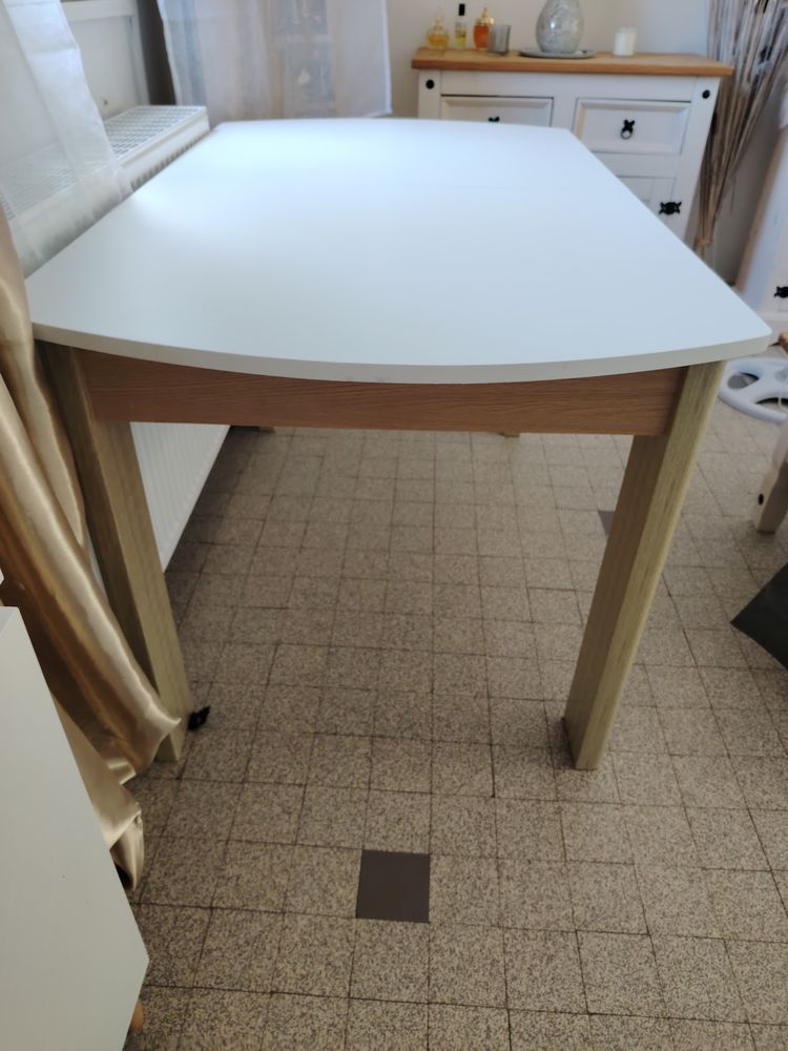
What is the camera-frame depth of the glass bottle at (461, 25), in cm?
250.9
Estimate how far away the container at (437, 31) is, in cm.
239.5
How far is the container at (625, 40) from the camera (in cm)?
245.6
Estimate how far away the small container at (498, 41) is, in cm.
229.2
